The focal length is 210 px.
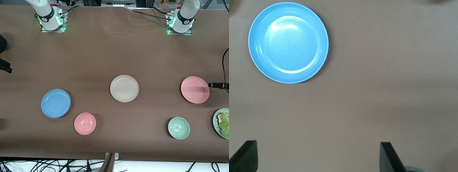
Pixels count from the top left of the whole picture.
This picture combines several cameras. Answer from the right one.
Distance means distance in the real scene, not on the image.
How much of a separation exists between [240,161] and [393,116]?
490 mm

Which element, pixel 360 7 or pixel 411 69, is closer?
pixel 360 7

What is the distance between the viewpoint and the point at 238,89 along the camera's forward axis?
550 mm

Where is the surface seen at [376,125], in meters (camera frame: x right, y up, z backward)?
(0.088, -0.105, -0.576)

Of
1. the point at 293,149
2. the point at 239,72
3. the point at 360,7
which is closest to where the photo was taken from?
the point at 360,7

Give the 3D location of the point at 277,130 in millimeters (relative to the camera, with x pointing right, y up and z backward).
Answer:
(-182, -123, -577)

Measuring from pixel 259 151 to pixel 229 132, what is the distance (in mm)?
98

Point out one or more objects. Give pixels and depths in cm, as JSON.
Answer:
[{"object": "blue plate", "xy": [288, 42], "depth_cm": 51.8}]

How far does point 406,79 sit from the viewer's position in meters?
0.548

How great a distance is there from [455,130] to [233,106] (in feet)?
1.988

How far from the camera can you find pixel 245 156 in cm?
12.8

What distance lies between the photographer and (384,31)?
1.705ft

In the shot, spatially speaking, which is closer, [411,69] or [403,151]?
[411,69]

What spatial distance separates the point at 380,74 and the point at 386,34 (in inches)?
3.98

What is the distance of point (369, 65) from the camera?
53.9 cm

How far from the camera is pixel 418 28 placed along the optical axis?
519 millimetres

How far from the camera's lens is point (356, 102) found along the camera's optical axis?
561 mm

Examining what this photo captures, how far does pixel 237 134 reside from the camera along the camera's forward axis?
58.0 centimetres
